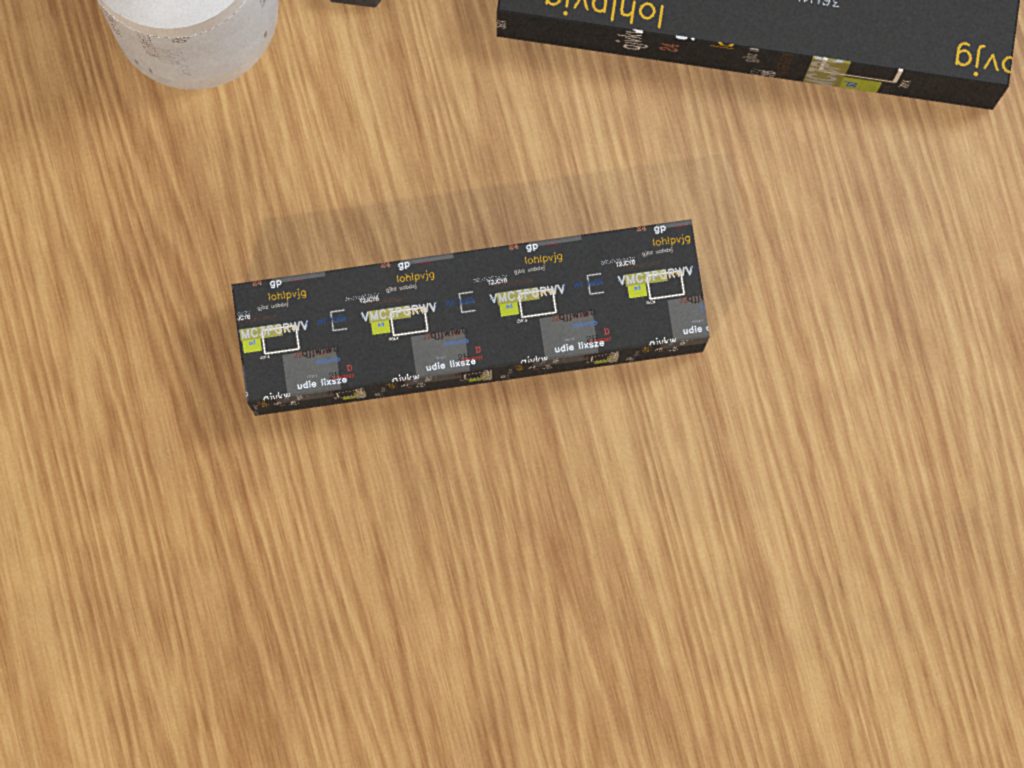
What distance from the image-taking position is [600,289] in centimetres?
121.7

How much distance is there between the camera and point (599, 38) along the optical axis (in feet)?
4.103

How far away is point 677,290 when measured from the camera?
121.7 centimetres

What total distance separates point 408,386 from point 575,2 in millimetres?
165

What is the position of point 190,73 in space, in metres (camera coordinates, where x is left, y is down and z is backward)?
(0.128, -0.123, -1.242)

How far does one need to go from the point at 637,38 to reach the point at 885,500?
0.685 ft

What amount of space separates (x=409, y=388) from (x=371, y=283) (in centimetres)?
4.8

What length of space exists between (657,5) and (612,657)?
0.847ft

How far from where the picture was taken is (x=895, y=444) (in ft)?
4.107

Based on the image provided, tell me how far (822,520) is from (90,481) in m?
0.292

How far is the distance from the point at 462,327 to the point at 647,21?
14.2 cm

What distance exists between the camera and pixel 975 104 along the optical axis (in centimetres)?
126.5

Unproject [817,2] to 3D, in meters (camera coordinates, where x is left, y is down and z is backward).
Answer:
(-0.120, -0.150, -1.233)

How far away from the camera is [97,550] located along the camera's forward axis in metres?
1.245

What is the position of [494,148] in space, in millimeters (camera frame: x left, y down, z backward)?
(7, -95, -1267)

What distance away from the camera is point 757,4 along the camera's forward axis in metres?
1.233

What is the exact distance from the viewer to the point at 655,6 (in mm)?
1233

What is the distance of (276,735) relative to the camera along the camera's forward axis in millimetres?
1235
